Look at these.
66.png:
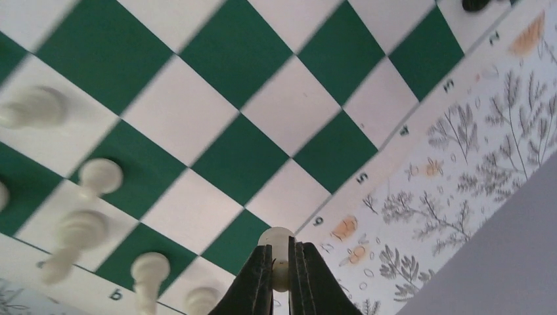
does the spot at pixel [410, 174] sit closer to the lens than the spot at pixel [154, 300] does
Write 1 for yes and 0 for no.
0

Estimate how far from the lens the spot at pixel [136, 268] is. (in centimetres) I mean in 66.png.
By my estimate, the spot at pixel [136, 268] is 14.1 centimetres from the camera.

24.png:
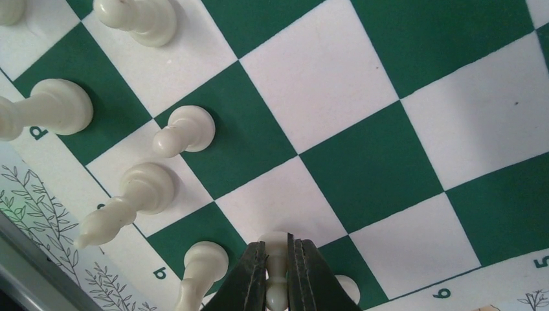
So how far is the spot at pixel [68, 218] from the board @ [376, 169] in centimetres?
A string stretched from the spot at pixel [68, 218] to the board @ [376, 169] would measure 12.7 centimetres.

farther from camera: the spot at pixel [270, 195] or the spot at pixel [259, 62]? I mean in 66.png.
Seen from the camera, of the spot at pixel [270, 195] and the spot at pixel [259, 62] the further one is the spot at pixel [270, 195].

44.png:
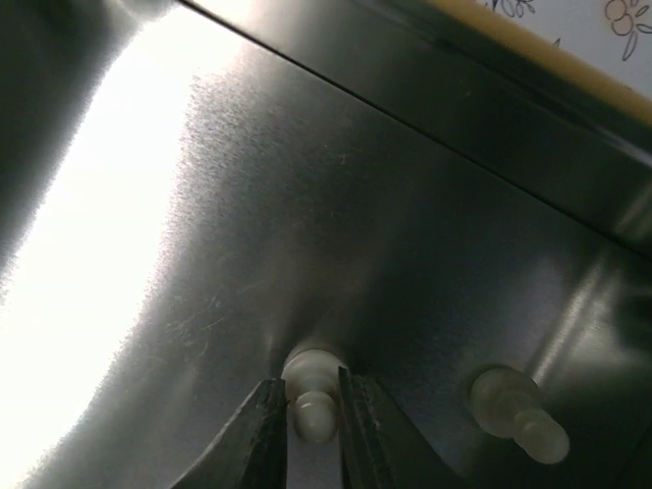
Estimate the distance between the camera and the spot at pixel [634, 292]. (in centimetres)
The z-distance from the camera to the spot at pixel [634, 292] is 10.3 centimetres.

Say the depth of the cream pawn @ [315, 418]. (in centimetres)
The camera sees the cream pawn @ [315, 418] at a depth of 8.3 centimetres.

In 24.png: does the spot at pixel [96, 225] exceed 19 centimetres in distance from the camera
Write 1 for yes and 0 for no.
0

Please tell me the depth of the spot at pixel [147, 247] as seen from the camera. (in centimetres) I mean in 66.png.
The depth at the spot at pixel [147, 247] is 14.5 centimetres.

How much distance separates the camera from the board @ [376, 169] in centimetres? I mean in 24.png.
The depth at the board @ [376, 169] is 9.6 centimetres.

